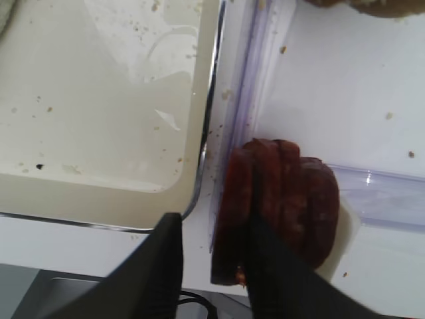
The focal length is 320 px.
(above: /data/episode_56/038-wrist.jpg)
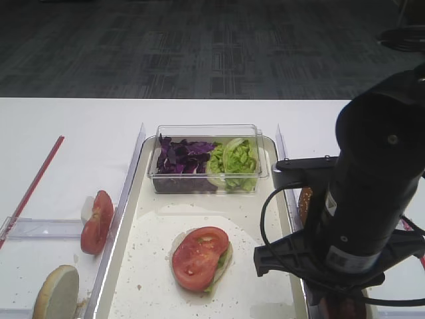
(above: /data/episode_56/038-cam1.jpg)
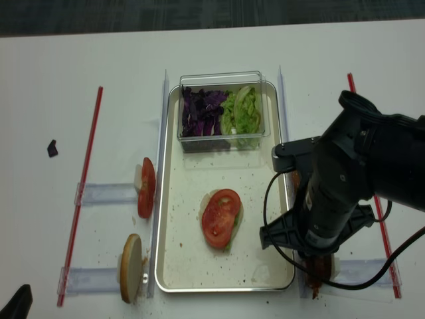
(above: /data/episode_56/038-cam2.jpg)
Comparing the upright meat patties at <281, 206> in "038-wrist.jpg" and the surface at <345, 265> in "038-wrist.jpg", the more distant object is the surface at <345, 265> in "038-wrist.jpg".
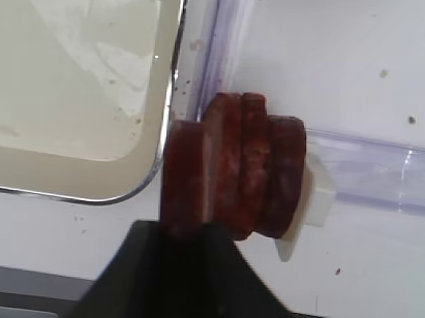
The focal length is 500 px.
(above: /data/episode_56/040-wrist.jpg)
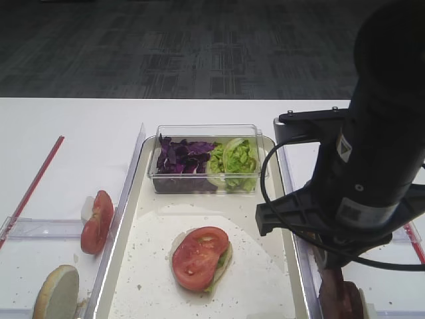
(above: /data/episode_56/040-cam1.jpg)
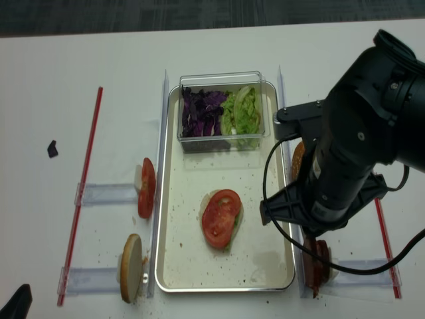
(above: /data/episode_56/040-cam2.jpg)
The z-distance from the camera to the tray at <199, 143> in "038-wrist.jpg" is 18 cm.
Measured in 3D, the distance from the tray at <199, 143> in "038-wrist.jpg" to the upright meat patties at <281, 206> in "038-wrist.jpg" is 7 cm.
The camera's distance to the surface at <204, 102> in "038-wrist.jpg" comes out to 17 cm.
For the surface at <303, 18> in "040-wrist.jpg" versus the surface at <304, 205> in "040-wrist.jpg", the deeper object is the surface at <303, 18> in "040-wrist.jpg".
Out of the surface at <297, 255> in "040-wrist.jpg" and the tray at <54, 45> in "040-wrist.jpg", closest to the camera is the tray at <54, 45> in "040-wrist.jpg".
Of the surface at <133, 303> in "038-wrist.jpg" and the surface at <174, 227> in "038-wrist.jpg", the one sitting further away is the surface at <174, 227> in "038-wrist.jpg".
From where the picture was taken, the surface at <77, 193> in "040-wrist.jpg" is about 22 cm away.
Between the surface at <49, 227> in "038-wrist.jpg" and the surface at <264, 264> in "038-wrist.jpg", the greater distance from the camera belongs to the surface at <49, 227> in "038-wrist.jpg".
